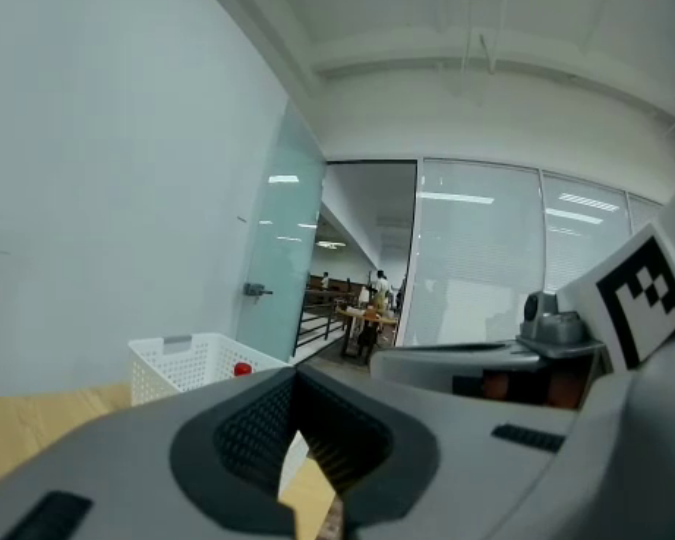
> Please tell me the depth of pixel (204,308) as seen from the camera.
1.038 m or so.
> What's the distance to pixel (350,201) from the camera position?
It's about 3.386 m away.
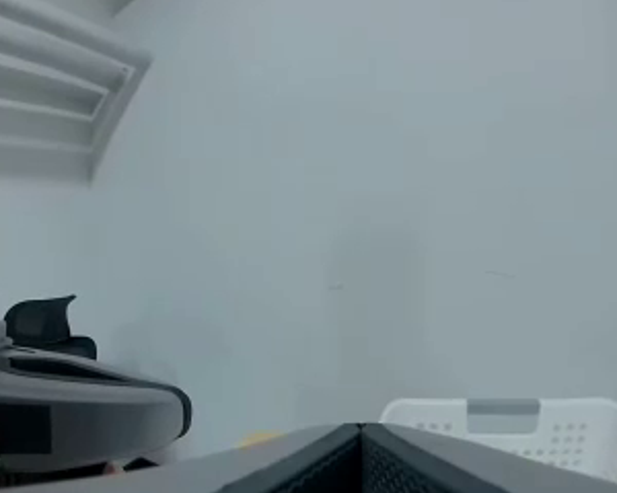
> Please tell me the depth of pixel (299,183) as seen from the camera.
0.930 m or so.
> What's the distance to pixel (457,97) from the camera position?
It's about 0.714 m away.
